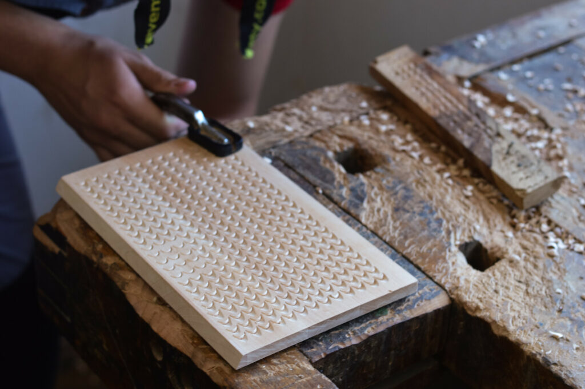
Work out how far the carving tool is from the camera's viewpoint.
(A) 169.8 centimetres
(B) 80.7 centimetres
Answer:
B
